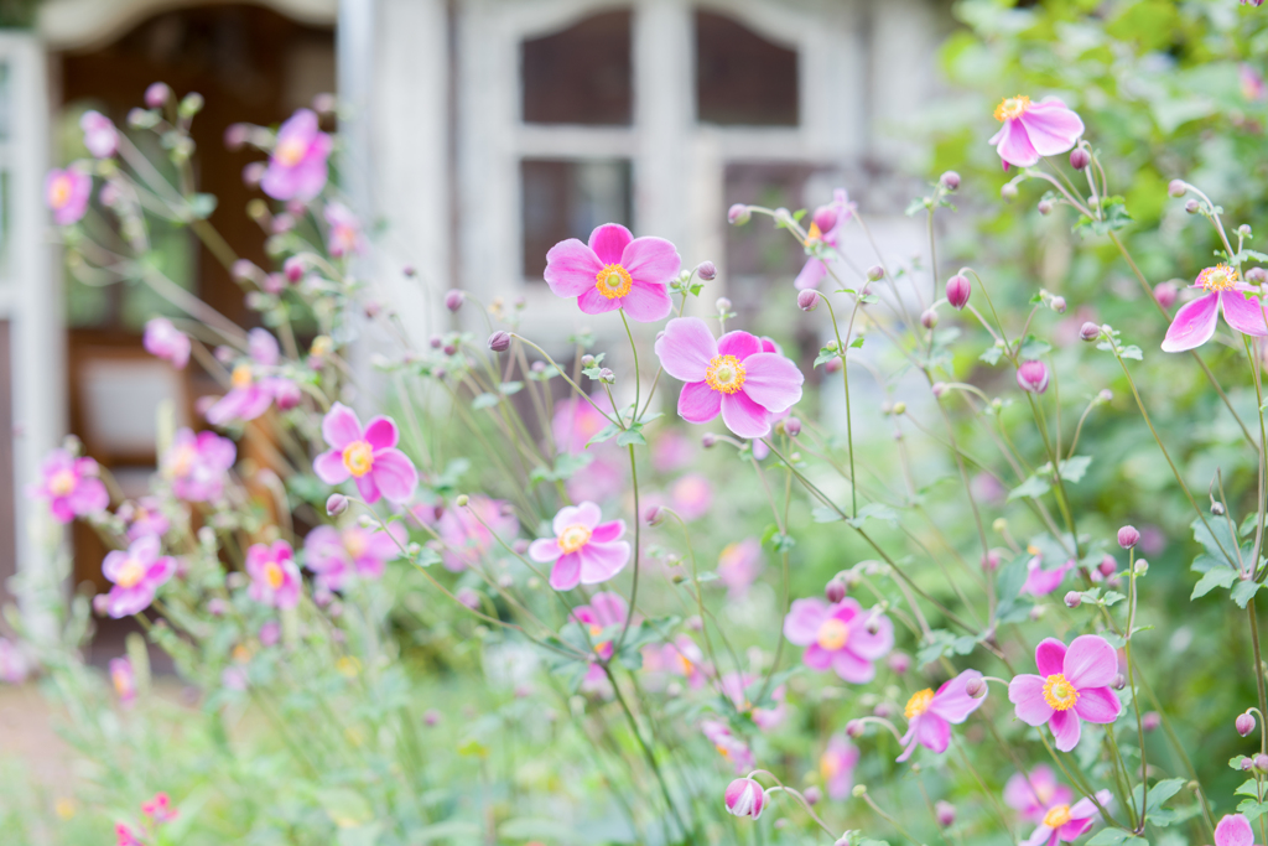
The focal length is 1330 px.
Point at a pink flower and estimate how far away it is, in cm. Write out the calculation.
Pixel: (727, 377)
Endpoints: (656, 340), (788, 409)
Size in pixels = √((788 − 656)² + (409 − 340)²) = 149 px
Physical size ≈ 6.2 cm
Distance = focal length × physical size / size in pixels = 1330 × 6.2 / 149 = 55.3 cm
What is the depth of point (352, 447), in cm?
62.3
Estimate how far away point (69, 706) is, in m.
0.824
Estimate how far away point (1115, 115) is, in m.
0.827
